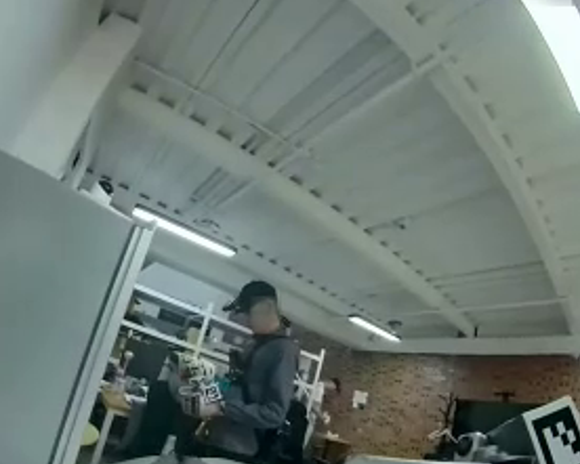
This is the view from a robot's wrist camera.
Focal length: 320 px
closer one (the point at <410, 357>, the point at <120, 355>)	the point at <120, 355>
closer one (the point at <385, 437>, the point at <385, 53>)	the point at <385, 53>
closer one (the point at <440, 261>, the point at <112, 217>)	the point at <112, 217>
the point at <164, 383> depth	1.9 meters
